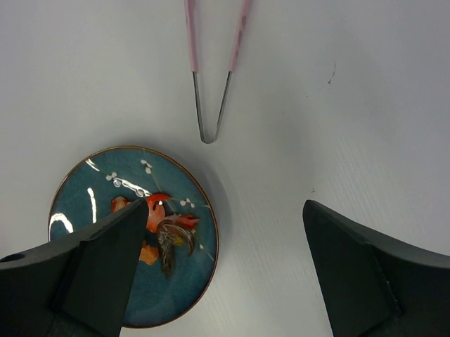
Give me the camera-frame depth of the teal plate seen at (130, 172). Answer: 0.329 m
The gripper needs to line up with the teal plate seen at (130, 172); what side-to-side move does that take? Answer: Left by 0.114 m
